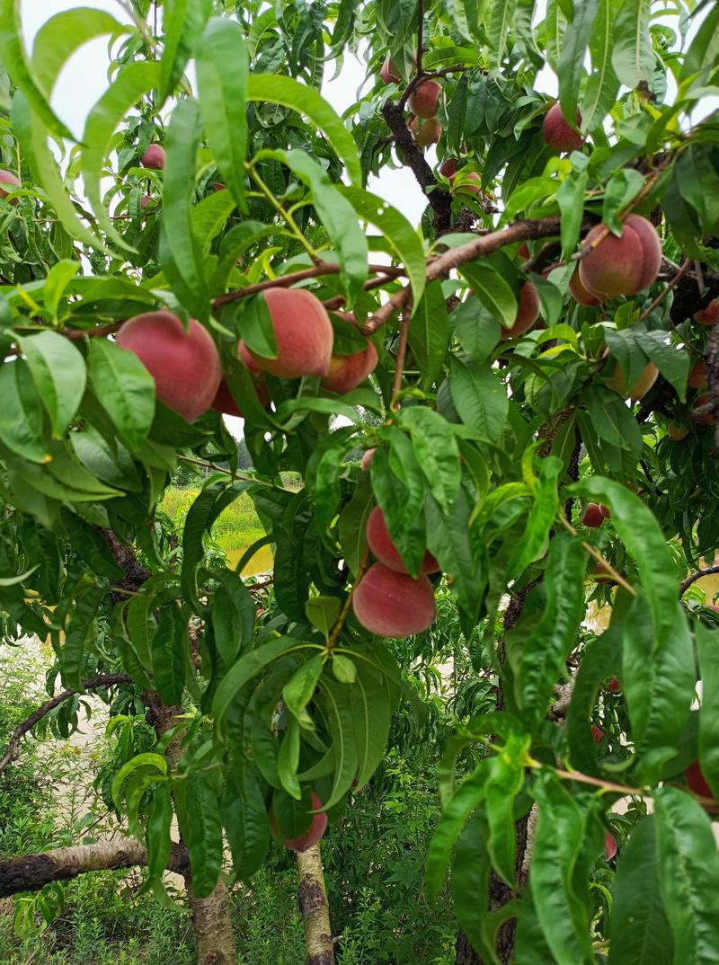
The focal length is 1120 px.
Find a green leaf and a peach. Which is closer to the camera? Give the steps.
Green leaf: at (180, 212), depth ≈ 61.2 cm
Peach: at (174, 360), depth ≈ 68.4 cm
Compare the depths: 61.2 < 68.4
Closer: green leaf
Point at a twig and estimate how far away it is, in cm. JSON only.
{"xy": [667, 289], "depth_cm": 100.6}
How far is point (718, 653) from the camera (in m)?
0.642
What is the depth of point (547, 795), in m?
0.599
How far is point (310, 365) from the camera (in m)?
0.735
